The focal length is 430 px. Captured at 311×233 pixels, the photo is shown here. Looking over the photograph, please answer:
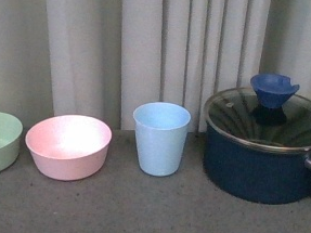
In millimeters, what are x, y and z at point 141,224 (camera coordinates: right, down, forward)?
(-17, 126, 496)

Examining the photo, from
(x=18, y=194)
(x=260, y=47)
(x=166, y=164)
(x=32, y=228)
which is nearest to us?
(x=32, y=228)

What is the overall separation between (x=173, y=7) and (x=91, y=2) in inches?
4.41

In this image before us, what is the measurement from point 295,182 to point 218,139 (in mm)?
105

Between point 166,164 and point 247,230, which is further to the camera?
point 166,164

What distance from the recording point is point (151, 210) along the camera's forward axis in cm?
52.0

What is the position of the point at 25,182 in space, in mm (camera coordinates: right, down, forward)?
(-172, 87, 556)

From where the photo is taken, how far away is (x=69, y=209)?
1.687ft

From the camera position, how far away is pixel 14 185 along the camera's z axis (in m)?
0.55

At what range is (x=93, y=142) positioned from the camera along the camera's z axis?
62.0 cm

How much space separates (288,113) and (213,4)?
0.567 ft

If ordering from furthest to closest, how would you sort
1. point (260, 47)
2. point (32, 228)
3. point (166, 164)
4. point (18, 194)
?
point (260, 47) → point (166, 164) → point (18, 194) → point (32, 228)

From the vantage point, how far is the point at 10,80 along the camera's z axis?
657 mm

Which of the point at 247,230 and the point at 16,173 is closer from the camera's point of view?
the point at 247,230

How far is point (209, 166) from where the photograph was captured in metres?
0.58

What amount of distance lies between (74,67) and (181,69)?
15.4 centimetres

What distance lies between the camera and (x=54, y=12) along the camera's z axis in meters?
0.59

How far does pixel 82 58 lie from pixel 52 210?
22.6 centimetres

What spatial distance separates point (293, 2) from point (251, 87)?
0.417 ft

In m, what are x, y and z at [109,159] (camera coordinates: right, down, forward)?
(-0.065, 0.062, 0.611)

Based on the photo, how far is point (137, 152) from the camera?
2.069ft

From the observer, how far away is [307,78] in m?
0.64

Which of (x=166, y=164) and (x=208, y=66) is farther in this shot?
(x=208, y=66)
